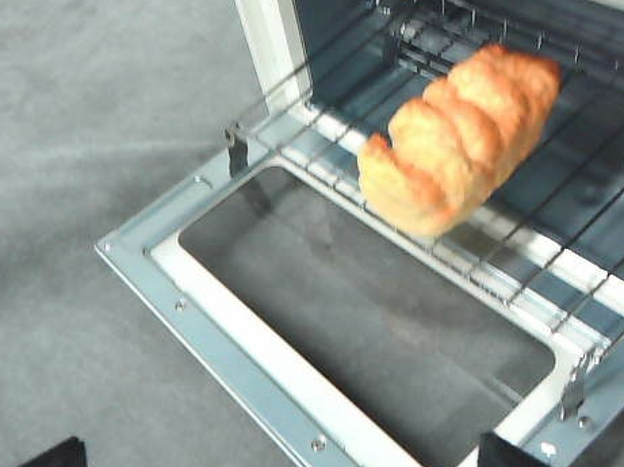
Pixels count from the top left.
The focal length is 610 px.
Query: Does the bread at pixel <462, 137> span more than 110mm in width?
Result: no
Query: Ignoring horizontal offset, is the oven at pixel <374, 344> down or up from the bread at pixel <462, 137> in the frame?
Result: down
